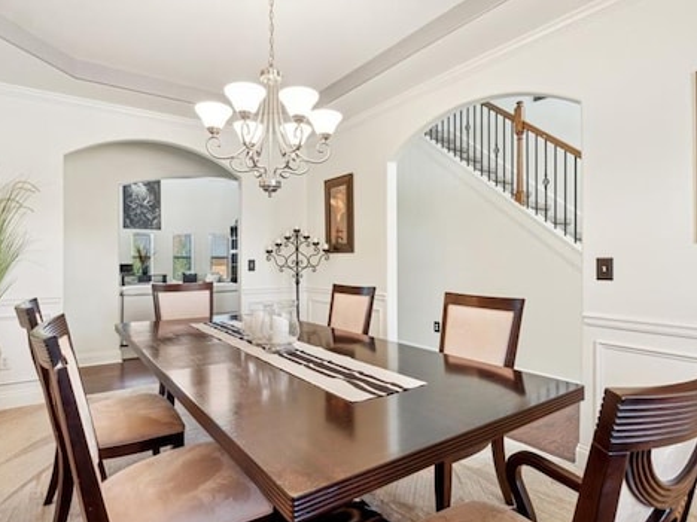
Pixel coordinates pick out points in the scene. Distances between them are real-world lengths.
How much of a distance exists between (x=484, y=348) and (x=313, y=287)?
298 centimetres

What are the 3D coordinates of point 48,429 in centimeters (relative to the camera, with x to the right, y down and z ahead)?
(-210, 118, 293)

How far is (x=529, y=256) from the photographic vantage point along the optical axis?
387cm

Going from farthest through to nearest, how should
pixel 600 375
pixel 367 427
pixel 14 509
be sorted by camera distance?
1. pixel 600 375
2. pixel 14 509
3. pixel 367 427

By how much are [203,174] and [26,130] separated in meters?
2.11

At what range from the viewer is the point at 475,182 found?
4314 millimetres

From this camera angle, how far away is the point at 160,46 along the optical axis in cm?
299

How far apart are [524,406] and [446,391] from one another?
0.25 metres

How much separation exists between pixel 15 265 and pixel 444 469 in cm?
359

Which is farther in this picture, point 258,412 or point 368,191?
point 368,191

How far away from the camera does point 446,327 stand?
2.27m

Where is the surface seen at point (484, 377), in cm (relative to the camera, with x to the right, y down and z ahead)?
(52, 45, 164)

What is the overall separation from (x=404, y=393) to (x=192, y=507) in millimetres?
731

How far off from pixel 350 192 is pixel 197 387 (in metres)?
3.04

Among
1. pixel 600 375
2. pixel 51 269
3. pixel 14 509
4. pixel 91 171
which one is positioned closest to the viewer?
pixel 14 509

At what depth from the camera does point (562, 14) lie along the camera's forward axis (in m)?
2.42

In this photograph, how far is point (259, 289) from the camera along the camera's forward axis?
15.6 feet

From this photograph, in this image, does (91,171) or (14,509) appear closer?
(14,509)

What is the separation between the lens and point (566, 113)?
19.1ft

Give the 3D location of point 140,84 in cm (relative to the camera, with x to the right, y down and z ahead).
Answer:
(-174, -148, 349)

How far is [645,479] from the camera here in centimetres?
69

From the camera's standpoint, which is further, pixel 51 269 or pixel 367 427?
pixel 51 269

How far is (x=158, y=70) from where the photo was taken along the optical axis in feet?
11.1
